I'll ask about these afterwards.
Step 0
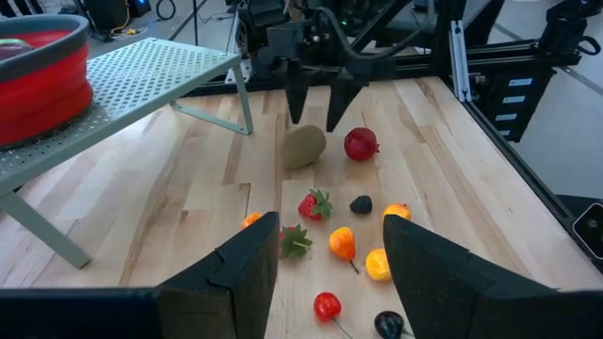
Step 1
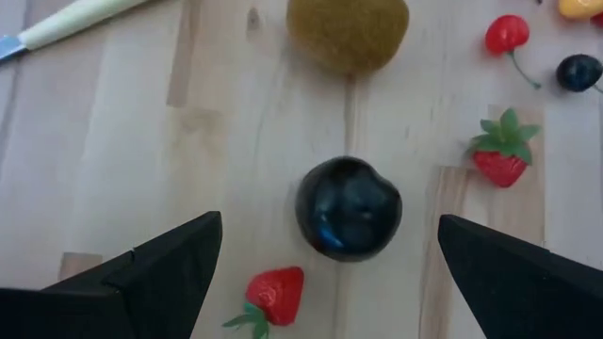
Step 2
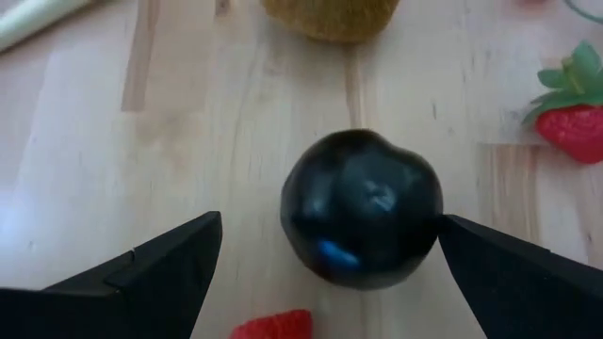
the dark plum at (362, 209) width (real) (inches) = 2
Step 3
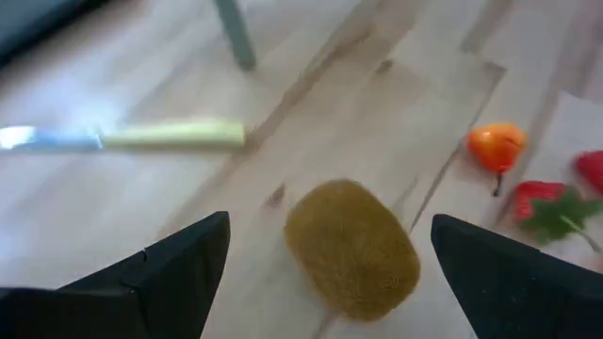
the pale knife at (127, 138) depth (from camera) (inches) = 9
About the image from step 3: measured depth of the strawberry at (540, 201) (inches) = 7
